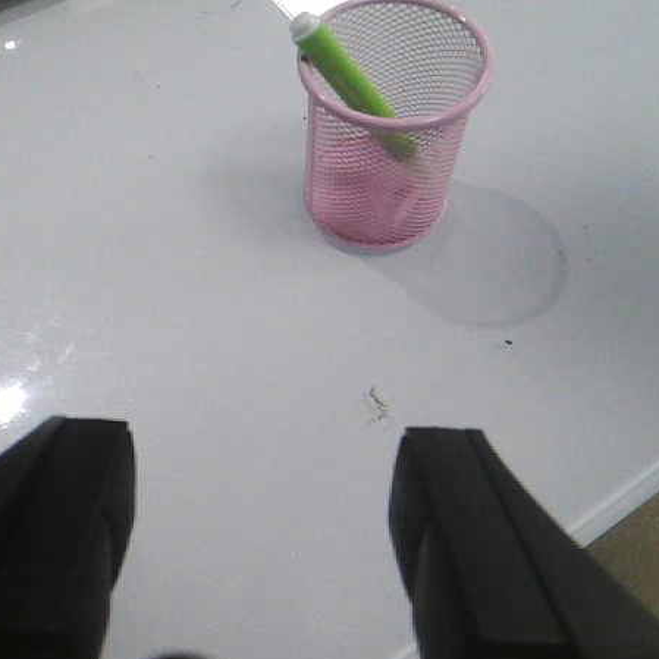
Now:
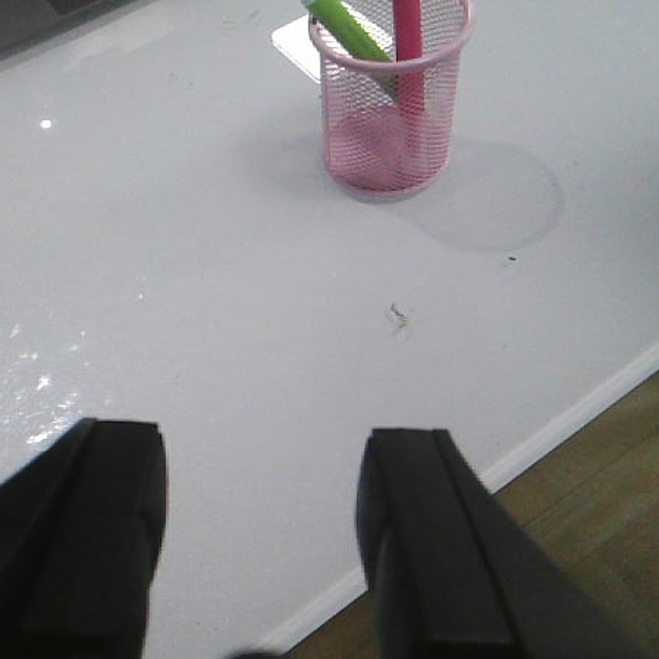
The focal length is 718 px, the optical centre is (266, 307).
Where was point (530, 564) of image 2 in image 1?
on the gripper
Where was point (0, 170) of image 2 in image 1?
out of view
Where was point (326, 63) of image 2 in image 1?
[317, 108]
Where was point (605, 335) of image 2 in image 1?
[605, 444]
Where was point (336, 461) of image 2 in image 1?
[297, 580]
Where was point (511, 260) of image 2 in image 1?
[506, 343]
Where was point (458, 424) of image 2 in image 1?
hidden
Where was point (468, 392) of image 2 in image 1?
hidden
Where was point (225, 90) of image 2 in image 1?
[197, 98]
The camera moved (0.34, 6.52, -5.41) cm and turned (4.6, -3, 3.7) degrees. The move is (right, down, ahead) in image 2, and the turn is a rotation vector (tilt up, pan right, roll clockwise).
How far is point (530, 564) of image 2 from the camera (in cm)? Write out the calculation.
In image 1: it moves with the camera, so can't triangulate
Estimated depth ~ 8.3 cm
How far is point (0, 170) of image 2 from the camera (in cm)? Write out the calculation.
In image 1: out of view, so can't triangulate
Estimated depth ~ 50.4 cm
